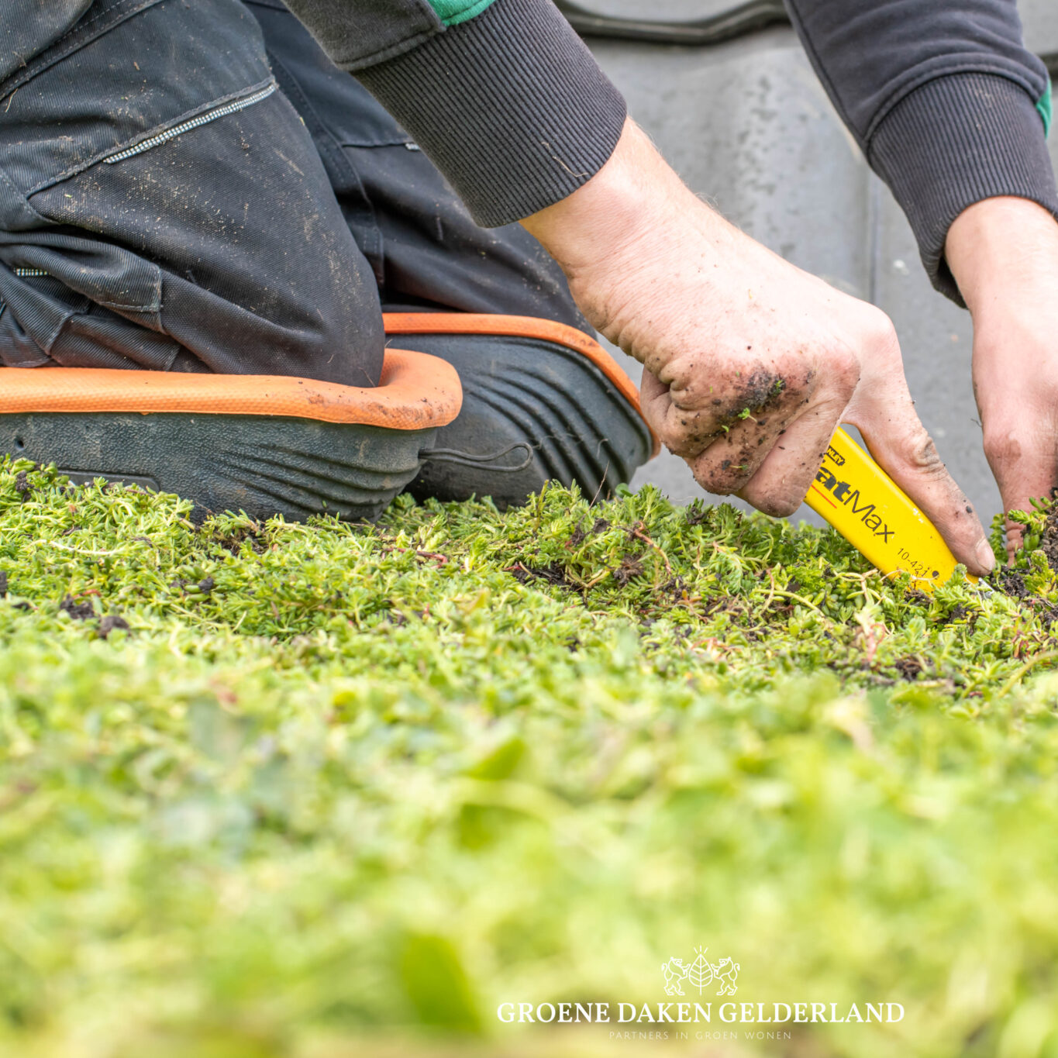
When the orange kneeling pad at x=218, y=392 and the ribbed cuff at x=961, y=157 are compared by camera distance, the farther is the ribbed cuff.
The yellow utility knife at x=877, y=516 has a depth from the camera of 42.0 centimeters.
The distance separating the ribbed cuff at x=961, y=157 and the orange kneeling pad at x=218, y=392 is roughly 30.8 centimeters.
